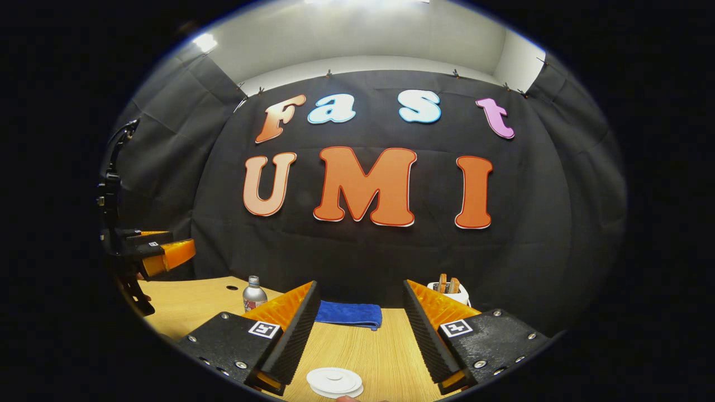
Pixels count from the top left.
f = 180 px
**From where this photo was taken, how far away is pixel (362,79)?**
I'd say 745 millimetres.

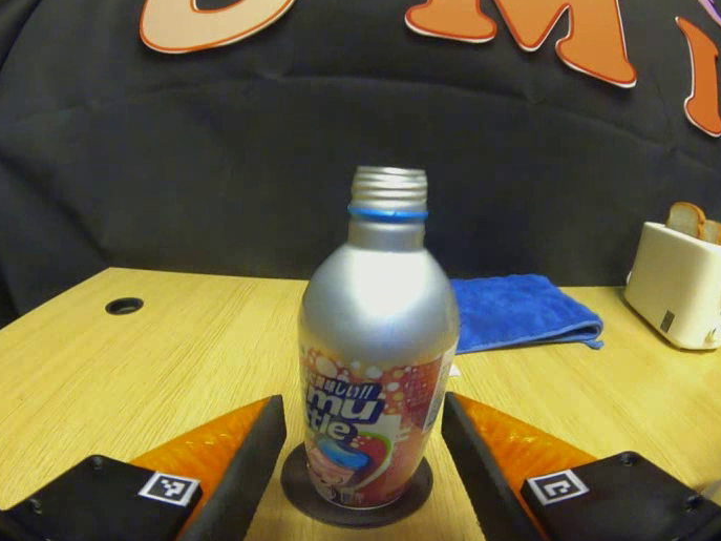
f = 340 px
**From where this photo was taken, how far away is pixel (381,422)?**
I'd say 103 millimetres.

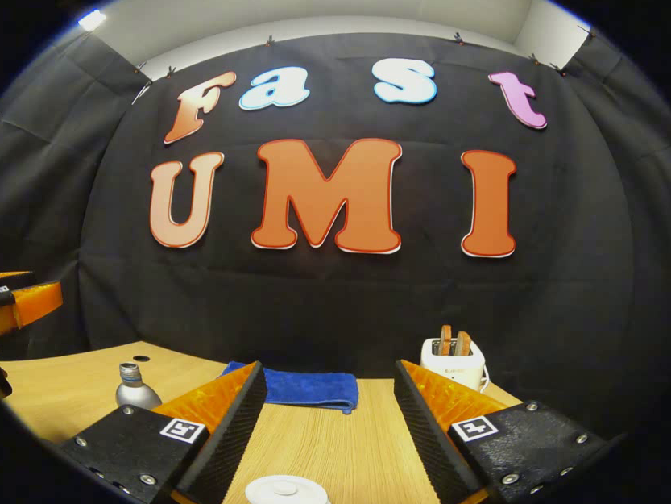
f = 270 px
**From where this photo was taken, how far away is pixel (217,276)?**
I'd say 602 millimetres.

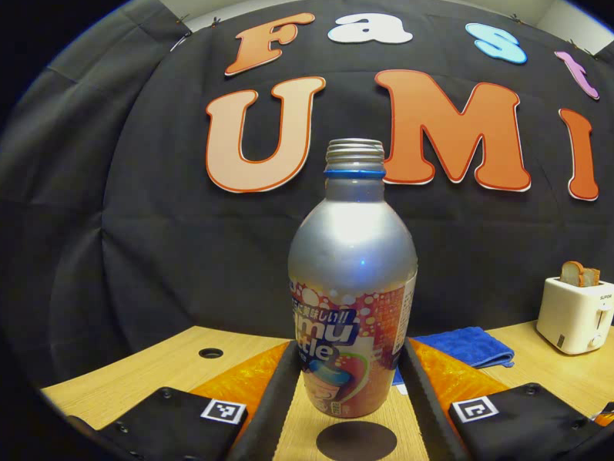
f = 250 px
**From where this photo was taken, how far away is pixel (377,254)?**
I'd say 88 millimetres.

